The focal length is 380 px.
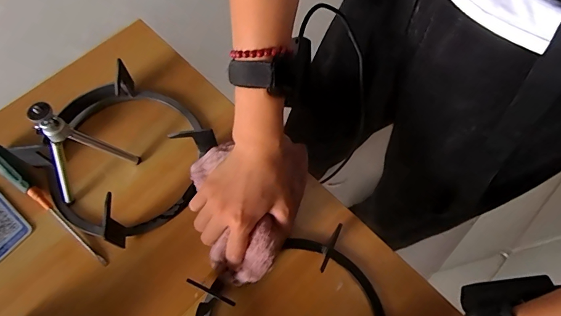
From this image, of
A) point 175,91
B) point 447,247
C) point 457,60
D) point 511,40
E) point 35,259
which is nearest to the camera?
point 511,40

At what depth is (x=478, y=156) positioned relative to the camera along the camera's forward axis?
43.2 centimetres

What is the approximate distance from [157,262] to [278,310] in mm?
145

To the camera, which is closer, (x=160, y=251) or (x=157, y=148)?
(x=160, y=251)

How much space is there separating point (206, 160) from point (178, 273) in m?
0.129

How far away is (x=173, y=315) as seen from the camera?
1.329 feet

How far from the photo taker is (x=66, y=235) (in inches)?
17.11

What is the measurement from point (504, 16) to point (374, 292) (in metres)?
0.293

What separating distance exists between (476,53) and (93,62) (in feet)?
1.622

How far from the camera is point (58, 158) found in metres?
0.402

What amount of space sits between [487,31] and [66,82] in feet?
1.724

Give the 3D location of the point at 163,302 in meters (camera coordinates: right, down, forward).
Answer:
(-0.128, 0.157, 0.410)

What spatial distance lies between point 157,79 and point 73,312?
1.006ft

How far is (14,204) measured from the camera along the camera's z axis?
458 millimetres

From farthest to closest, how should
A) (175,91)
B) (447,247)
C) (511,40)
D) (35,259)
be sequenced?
(447,247) > (175,91) > (35,259) > (511,40)

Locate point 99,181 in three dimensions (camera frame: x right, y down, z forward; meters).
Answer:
(-0.227, 0.029, 0.469)

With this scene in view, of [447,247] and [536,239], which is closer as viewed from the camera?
[536,239]

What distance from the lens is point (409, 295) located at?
40.6 cm

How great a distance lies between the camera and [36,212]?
44.7 cm

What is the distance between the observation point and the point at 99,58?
0.543 meters

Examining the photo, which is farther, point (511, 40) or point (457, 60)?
point (457, 60)

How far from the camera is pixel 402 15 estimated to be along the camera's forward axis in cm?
41.7

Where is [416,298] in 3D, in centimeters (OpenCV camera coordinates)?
(14.3, 14.8, 40.4)
